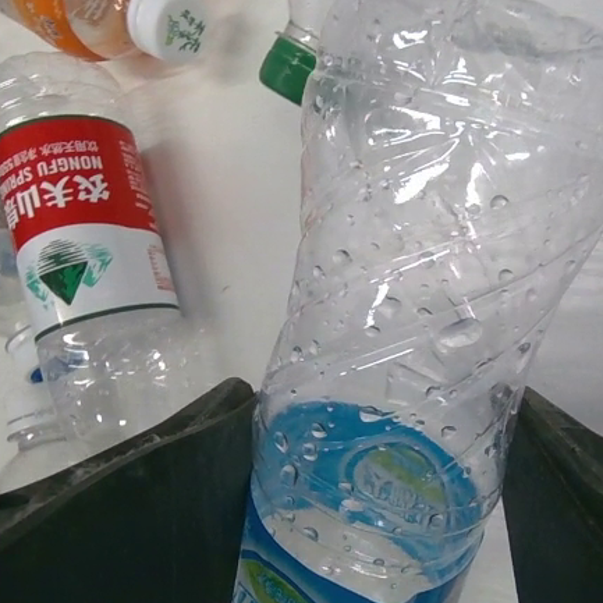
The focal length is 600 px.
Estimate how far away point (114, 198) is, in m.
0.262
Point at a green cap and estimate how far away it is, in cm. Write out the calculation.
Location: (290, 61)
Opposite edges: (276, 92), (300, 45)
Size in the image = √((300 - 276)² + (92 - 45)²) = 53 px
True size ≈ 1.9 cm
Depth = focal length × true size / size in the image = 600 × 1.9 / 53 = 21.5 cm
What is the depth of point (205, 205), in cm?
29.2
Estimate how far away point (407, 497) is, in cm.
11.3
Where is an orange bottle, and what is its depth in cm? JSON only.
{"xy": [102, 21], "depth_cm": 25.9}
